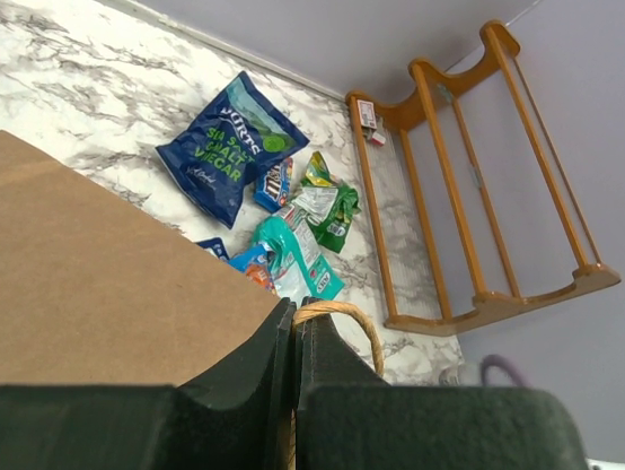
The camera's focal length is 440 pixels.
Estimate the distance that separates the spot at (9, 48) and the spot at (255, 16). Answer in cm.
36.7 centimeters
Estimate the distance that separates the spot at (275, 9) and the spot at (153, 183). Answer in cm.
37.5 centimeters
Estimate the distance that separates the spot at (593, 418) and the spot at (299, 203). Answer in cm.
58.7 centimeters
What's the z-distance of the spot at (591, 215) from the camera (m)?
0.721 meters
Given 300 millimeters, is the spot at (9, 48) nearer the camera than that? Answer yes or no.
No
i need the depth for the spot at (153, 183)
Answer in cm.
53.0 centimeters
